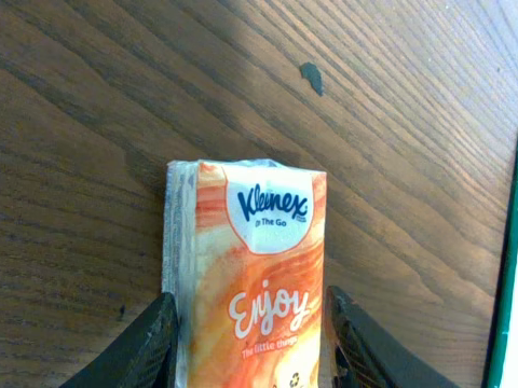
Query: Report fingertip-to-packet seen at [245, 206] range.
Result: ~3.3 centimetres
